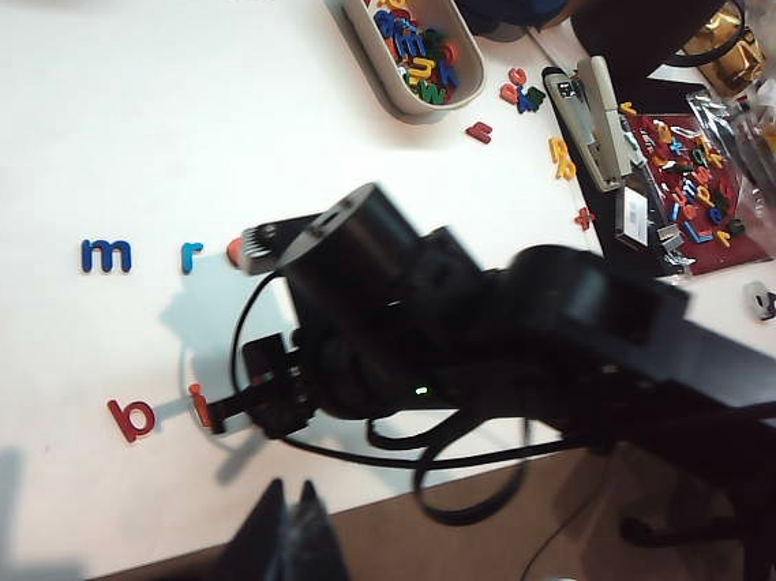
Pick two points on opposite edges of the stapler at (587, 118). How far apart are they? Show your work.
Actual span ≈ 14.5 cm
Edge pixels: (576, 78), (608, 189)
Apparent span = √((608 - 576)² + (189 - 78)²) = 116 px
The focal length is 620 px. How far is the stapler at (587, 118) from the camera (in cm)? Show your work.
Depth = focal length × actual span / apparent span = 620 × 14.5 / 116 = 77.5 cm
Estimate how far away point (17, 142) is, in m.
0.456
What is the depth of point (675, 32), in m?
0.795
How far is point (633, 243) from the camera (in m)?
0.734
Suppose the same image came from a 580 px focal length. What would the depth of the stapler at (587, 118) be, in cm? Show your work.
Depth = focal length × actual span / apparent span = 580 × 14.5 / 116 = 72.5 cm
